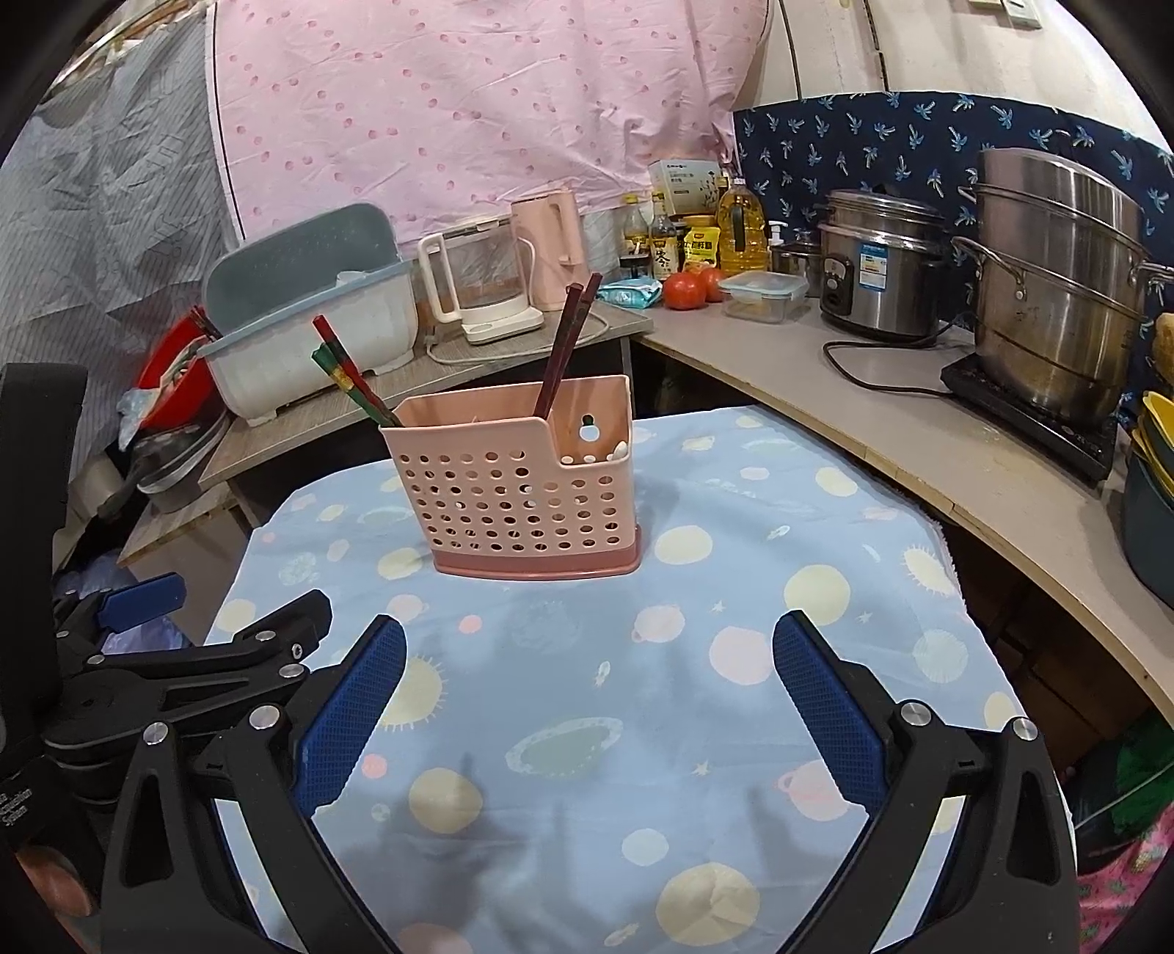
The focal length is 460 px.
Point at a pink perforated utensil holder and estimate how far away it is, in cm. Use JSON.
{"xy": [499, 505], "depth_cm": 33.6}
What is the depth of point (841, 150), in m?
0.705
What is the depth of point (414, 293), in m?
0.732
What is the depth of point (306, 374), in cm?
63.5
